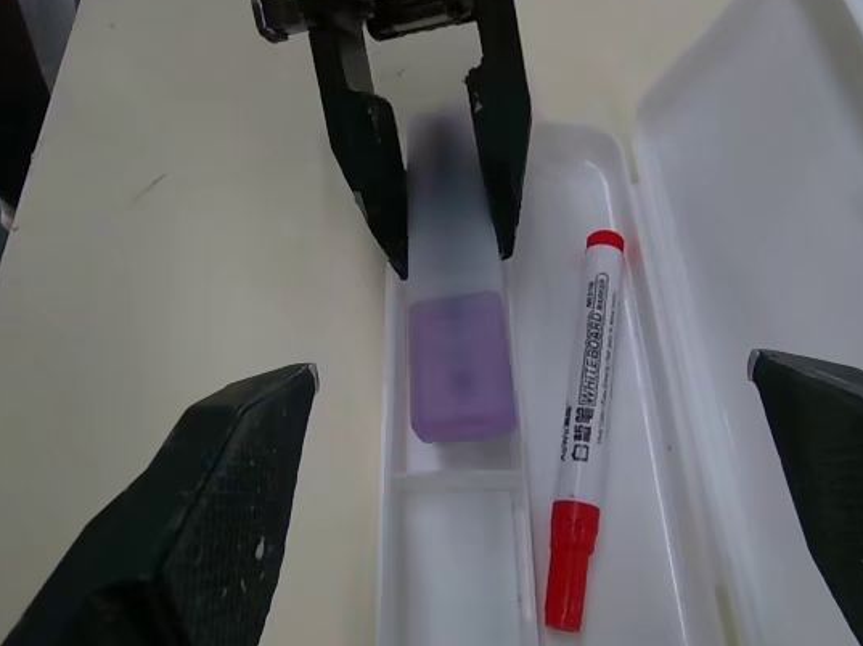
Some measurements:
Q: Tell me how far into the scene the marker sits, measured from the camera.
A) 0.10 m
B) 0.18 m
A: B
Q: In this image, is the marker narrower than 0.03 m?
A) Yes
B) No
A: A
